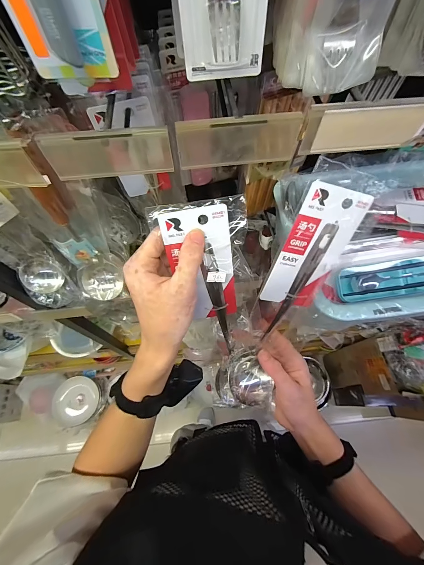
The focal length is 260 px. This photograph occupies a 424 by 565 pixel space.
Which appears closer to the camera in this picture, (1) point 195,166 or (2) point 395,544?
(1) point 195,166

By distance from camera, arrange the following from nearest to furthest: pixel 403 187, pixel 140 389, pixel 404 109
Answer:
pixel 404 109 → pixel 140 389 → pixel 403 187

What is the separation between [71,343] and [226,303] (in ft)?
2.297

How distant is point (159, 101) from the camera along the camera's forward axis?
36.1 cm

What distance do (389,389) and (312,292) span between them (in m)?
0.999

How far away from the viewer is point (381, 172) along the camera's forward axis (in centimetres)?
46.5

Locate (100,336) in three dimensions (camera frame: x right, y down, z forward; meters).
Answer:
(-0.316, 0.149, 0.763)

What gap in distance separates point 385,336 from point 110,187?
115.9 centimetres

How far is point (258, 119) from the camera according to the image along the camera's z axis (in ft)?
0.655

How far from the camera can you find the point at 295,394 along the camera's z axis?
0.371 meters

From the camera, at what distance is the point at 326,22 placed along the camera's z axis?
18.4 centimetres

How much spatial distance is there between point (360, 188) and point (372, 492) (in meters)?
0.465

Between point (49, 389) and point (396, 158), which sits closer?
point (396, 158)

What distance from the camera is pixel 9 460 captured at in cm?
153.2

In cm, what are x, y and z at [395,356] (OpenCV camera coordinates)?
(72.0, 28.2, 105.1)

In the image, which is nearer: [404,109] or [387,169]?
[404,109]

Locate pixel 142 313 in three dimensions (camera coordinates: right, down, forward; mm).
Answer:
(-70, 30, 269)

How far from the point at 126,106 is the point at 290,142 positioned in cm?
19.1

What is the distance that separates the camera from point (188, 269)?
0.253 meters

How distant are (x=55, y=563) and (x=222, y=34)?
39.8 cm

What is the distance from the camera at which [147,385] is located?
11.99 inches

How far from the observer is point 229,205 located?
26.3 cm

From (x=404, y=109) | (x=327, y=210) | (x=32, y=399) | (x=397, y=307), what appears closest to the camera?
(x=404, y=109)
